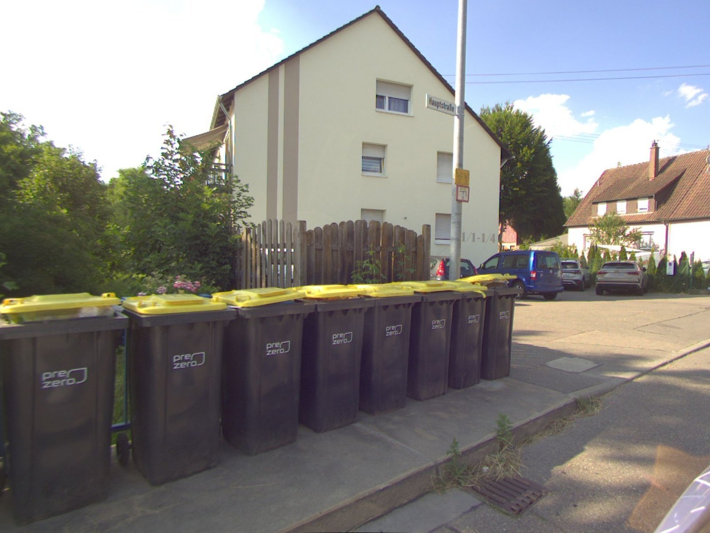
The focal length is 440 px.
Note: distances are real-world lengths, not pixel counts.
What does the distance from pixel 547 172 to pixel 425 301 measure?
55281 millimetres

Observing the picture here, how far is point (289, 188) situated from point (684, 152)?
115 feet

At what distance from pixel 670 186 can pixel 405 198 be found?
26436 mm

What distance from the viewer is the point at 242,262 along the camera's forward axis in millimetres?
6873

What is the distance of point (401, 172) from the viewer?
1888cm

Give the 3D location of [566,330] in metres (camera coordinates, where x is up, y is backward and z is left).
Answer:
(-1.15, -8.29, -3.97)

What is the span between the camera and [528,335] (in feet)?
25.5

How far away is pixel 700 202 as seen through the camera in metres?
30.5

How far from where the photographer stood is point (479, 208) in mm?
20486

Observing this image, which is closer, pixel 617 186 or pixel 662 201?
pixel 662 201

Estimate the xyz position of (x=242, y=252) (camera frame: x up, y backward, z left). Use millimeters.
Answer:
(212, -6825, 1743)

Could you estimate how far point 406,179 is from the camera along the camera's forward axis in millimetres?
18977

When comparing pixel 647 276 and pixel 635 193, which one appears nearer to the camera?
pixel 647 276

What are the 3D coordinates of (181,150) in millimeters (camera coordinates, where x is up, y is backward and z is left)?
(2015, -7961, 3148)

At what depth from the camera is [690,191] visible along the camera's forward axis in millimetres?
31991

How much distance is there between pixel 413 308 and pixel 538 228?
55.9 m

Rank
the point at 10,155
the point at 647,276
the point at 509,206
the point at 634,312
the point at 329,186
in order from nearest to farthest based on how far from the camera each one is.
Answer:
the point at 634,312, the point at 329,186, the point at 647,276, the point at 10,155, the point at 509,206

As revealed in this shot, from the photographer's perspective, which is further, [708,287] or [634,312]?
[708,287]

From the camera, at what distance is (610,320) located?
9831mm

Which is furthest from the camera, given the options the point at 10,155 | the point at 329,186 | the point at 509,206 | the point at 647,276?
the point at 509,206

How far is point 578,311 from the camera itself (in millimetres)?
11439

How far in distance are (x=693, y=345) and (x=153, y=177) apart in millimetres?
10472

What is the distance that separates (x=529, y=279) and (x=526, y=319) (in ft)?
22.5
